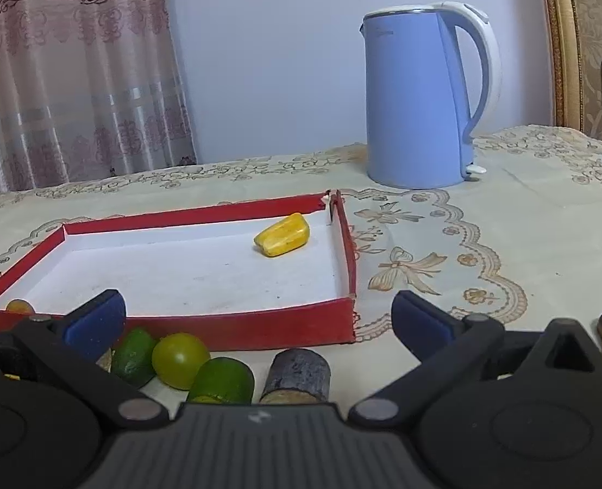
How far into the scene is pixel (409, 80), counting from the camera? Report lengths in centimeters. 45.6 cm
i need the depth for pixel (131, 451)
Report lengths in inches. 1.9 in
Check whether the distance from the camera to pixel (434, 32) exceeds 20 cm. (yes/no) yes
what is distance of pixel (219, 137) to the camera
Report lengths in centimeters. 143.1 cm
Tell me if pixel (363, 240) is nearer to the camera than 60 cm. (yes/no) yes
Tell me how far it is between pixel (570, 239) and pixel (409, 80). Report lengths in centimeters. 26.7 cm
